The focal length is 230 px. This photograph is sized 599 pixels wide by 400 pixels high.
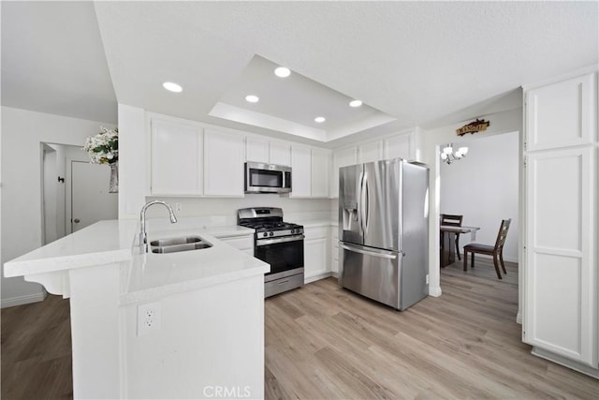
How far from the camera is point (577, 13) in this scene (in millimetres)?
1209

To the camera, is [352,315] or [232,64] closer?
[232,64]

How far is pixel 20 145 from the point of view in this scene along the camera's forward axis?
9.26 ft

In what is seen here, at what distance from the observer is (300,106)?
280 cm

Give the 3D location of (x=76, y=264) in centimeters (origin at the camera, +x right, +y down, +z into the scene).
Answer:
(-72, 21, 73)

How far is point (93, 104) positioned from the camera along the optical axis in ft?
8.79

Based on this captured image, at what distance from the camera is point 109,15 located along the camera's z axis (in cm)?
117

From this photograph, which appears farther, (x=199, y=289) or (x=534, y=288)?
(x=534, y=288)

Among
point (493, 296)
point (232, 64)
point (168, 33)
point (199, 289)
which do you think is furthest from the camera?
point (493, 296)

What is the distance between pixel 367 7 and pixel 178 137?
241cm

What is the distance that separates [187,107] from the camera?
2400 mm

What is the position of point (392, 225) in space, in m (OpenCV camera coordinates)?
(1.12, 0.31, 2.72)

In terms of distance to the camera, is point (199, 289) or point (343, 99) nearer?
point (199, 289)

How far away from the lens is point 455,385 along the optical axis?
5.26 feet

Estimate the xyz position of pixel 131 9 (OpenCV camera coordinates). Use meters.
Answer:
(-0.85, -0.96, 1.14)

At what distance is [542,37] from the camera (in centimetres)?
139

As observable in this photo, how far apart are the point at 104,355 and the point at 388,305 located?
2748 mm

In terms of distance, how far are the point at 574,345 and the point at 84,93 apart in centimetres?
498

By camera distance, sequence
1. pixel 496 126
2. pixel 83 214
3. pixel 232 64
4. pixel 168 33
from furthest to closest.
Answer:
pixel 83 214 → pixel 496 126 → pixel 232 64 → pixel 168 33

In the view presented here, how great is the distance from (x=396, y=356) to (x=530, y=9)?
246cm

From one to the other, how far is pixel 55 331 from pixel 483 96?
16.0ft

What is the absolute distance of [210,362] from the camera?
3.56 feet

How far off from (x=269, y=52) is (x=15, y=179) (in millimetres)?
3664
